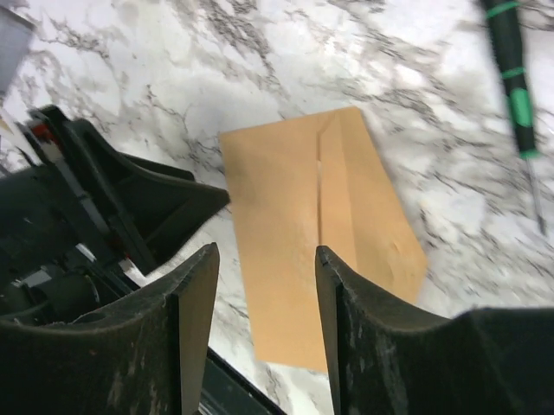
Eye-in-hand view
Give me the depth of the spot at column 422, row 105. (in centimeters) A rough figure will do.
23

Please estimate how far the spot at column 311, row 386 lies from the screwdriver near column 513, row 86. (in centimeters) A rough figure will do.
29

How far off is the screwdriver near column 513, row 86 from whoever took this picture in centimeters? A rough figure will do.
19

what is distance of the spot at column 415, row 182 to the camera
(in centimeters) A rough figure will do.
24

Is the camera more than 6 centimeters away from the spot at column 202, row 251?
Yes

Estimate the camera's range to the spot at column 134, row 84. (in centimeters) A rough figure will do.
34

